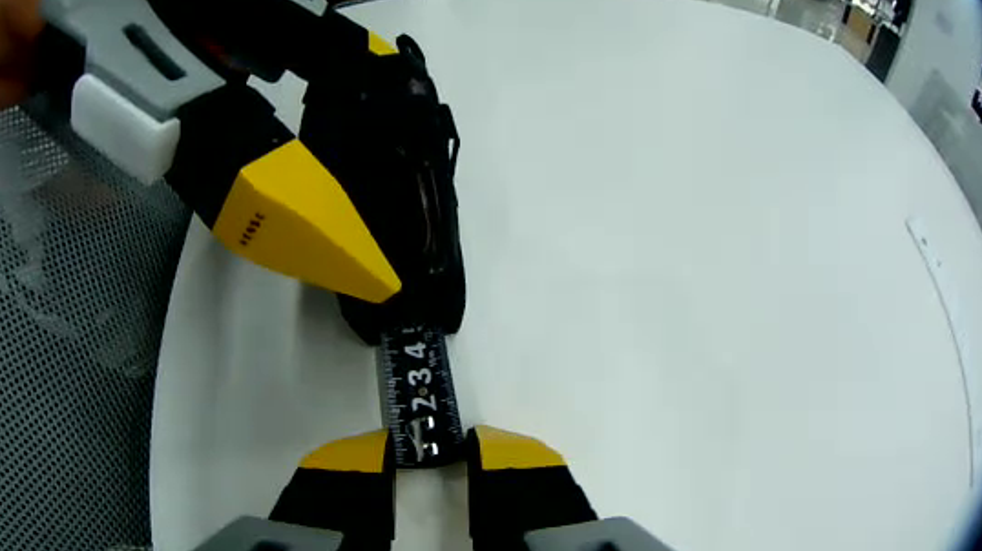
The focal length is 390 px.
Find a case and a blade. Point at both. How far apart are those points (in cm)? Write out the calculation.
Case: at (413, 218), depth ≈ 10.9 cm
Blade: at (417, 384), depth ≈ 11.9 cm
Offset in the image plane ≈ 5.2 cm
Depth offset = 11.9 - 10.9 = 1.0 cm
Total distance = sqrt(offset in the image plane^2 + depth offset^2) = sqrt(5.2^2 + 1.0^2) = 5.3 cm
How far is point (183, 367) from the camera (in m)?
0.146
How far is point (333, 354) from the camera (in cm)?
14.7
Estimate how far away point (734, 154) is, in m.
0.193
